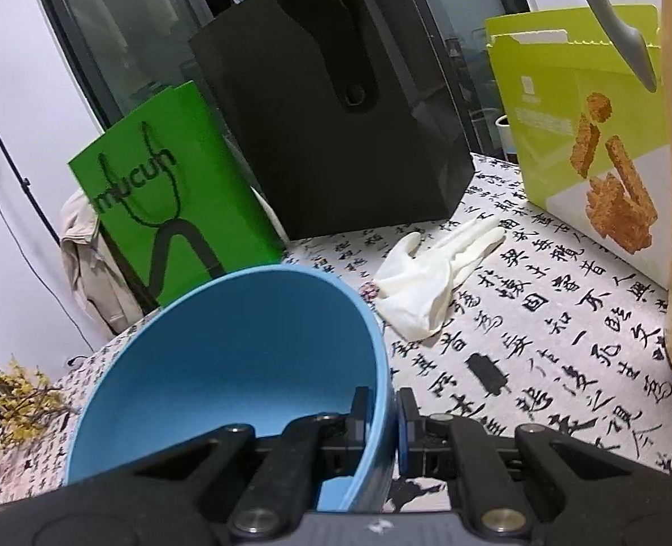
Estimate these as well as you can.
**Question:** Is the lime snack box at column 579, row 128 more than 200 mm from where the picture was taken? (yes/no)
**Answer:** Yes.

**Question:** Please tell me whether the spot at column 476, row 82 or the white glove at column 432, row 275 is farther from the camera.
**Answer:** spot at column 476, row 82

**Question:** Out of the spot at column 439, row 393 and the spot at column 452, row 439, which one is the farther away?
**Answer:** spot at column 439, row 393

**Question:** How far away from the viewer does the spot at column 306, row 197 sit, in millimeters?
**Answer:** 549

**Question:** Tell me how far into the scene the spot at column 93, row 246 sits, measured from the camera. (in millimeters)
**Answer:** 1119

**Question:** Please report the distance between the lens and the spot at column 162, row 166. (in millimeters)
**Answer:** 458

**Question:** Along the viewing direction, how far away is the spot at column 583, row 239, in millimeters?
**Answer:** 330

